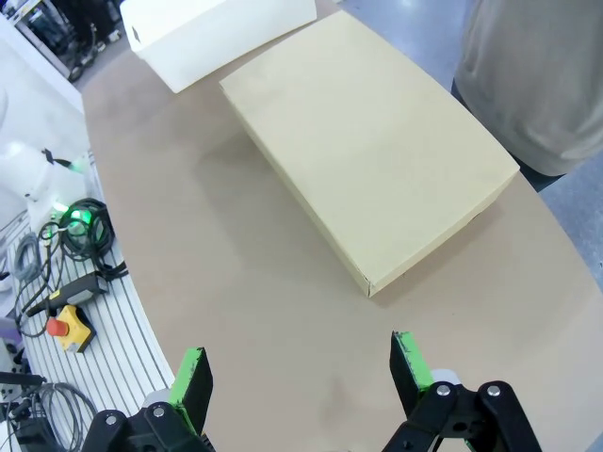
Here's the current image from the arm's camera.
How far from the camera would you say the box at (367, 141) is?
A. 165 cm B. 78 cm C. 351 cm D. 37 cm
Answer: D
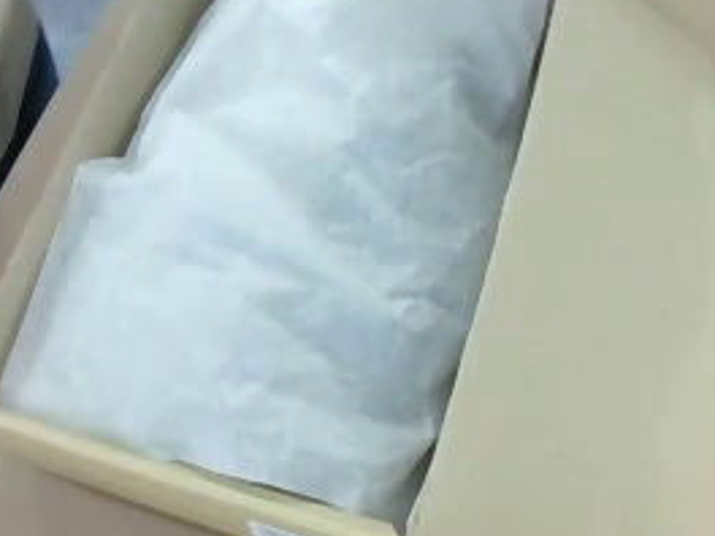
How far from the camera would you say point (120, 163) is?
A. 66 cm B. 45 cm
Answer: B
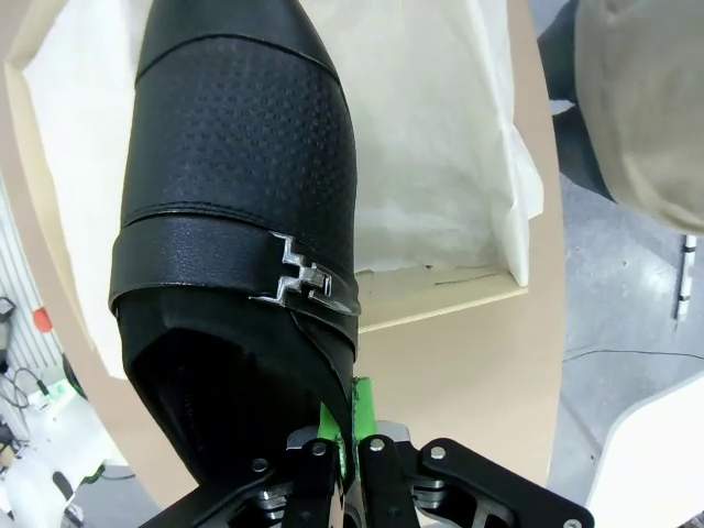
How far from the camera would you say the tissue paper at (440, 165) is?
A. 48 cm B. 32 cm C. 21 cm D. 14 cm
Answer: B
